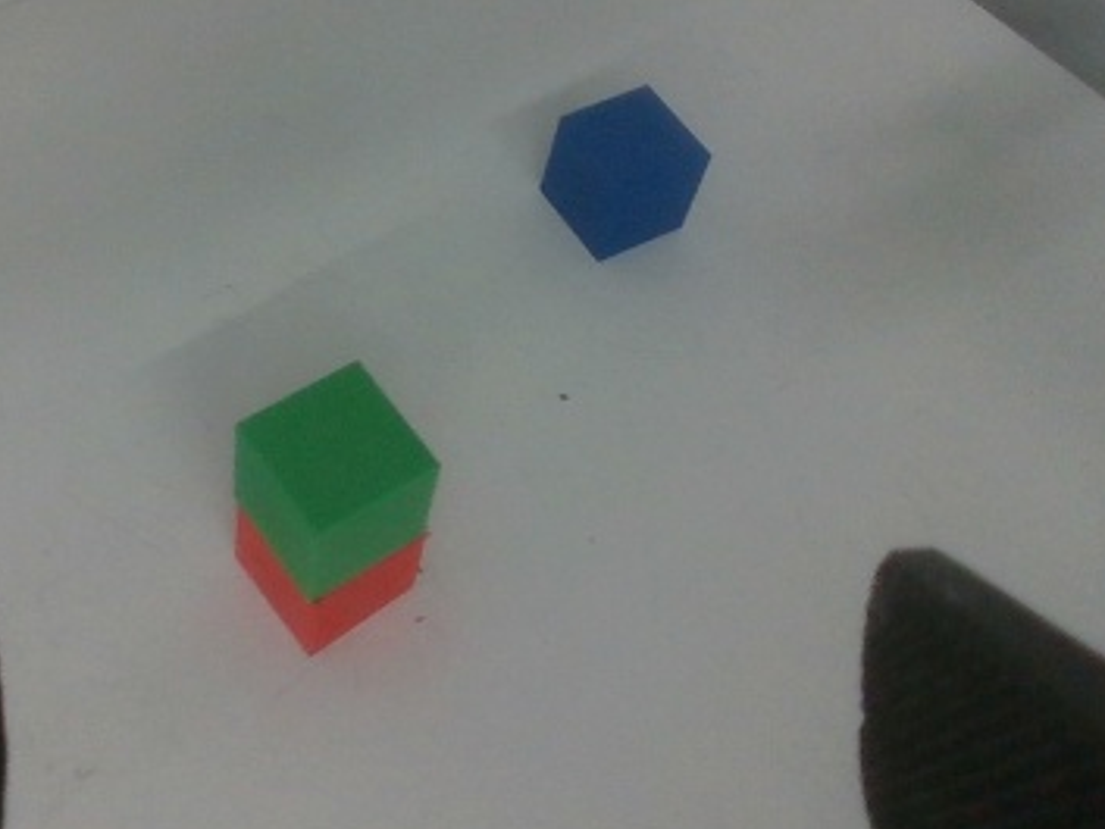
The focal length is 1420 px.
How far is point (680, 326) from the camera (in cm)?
64.5
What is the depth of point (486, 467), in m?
0.59
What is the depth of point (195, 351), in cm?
62.5
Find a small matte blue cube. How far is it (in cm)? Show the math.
Location: (627, 161)
Endpoints: (576, 111), (670, 229)
Size in the image = sqrt((670 - 576)**2 + (229 - 111)**2) = 151 px
Real size ~ 7.2 cm
Distance from the camera = focal length * real size / size in the image = 1420 * 7.2 / 151 = 67.7 cm
